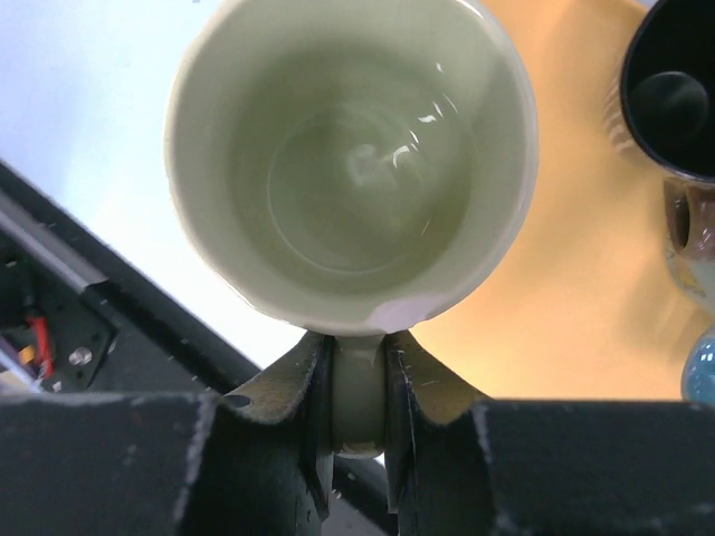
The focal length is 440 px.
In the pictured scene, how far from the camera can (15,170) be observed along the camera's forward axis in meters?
0.35

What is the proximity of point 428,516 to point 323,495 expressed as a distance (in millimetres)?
40

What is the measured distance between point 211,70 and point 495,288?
0.19 meters

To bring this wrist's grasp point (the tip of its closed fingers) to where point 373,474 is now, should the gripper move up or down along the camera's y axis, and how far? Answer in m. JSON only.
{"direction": "down", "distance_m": 0.123}

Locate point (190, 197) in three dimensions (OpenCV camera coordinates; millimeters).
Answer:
(-42, -18, 105)

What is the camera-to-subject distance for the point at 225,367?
12.70 inches

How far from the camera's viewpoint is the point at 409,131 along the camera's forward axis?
0.15 metres

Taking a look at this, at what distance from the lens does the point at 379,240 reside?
0.504ft

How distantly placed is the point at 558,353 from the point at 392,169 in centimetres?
15.7

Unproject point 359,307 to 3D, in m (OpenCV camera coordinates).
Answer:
(-0.001, 0.009, 0.112)

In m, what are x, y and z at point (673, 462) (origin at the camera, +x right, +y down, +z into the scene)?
(0.023, 0.014, 0.031)

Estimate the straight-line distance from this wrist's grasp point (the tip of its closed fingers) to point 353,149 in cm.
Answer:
6.0

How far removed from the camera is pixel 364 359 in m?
0.11

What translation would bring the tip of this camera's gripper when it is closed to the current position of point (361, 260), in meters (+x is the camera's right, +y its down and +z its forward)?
(0.001, -0.020, 0.003)

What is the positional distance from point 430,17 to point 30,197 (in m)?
0.38

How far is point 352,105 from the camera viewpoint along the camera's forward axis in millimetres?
147

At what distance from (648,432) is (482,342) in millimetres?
231

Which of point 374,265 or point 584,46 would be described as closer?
point 374,265

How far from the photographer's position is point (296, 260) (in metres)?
0.15

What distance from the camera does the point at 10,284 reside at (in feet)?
1.08

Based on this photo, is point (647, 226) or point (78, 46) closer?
point (647, 226)

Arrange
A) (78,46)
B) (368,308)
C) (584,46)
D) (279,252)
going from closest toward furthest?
(368,308) → (279,252) → (584,46) → (78,46)

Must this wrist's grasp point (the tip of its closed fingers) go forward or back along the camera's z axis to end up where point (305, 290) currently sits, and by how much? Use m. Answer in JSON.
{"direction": "back", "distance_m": 0.028}

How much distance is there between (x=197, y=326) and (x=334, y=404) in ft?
0.79

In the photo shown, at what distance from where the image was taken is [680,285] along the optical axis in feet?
0.71

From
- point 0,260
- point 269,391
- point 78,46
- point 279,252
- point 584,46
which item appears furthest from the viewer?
point 0,260
